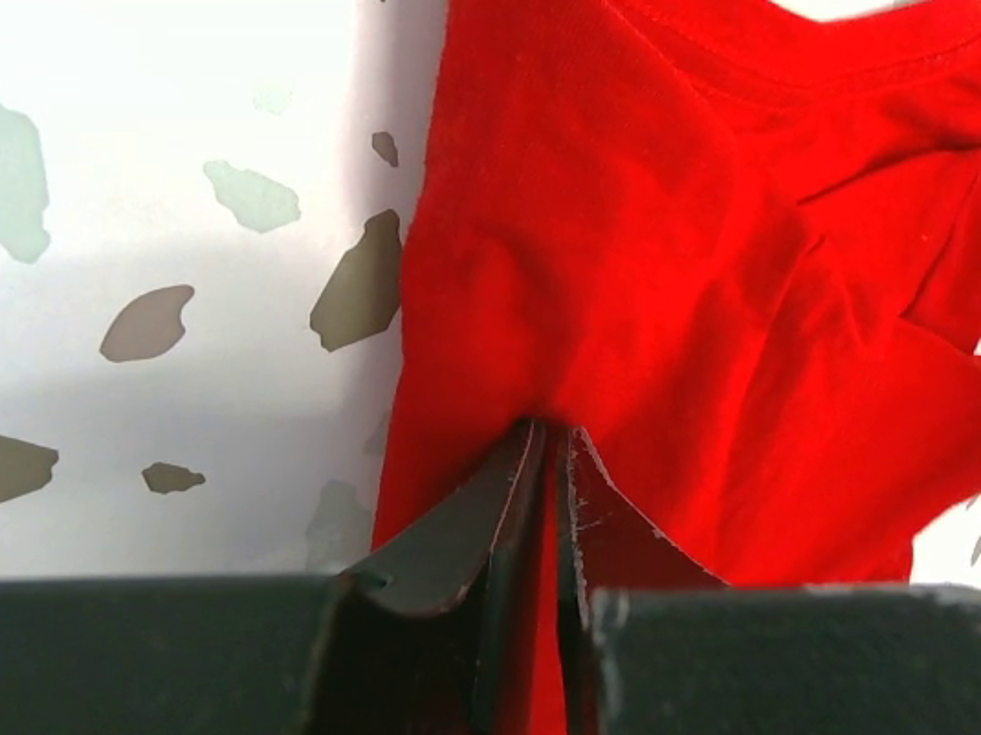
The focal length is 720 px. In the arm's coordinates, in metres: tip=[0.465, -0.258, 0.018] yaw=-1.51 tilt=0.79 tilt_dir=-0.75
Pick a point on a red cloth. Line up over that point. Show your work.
Red cloth: at (717, 230)
Where the gripper would land: (532, 423)
Offset right in the picture: about 0.042 m
Offset up in the picture: about 0.038 m
Picture right, in the arm's axes = (cos(yaw), sin(yaw)) = (cos(-1.51), sin(-1.51)) = (0.061, -0.998)
Picture up, in the arm's axes = (-sin(yaw), cos(yaw)) = (0.998, 0.061)
Move = offset right * picture right + offset up * picture up = 0.042 * (0.061, -0.998) + 0.038 * (0.998, 0.061) = (0.040, -0.040) m
New position = tip + move = (0.465, -0.258) + (0.040, -0.040) = (0.505, -0.298) m
Length of the move = sqrt(0.040^2 + (-0.040)^2) = 0.057 m
Lined up before the move (within 0.02 m)? 0.057 >= 0.02, so no
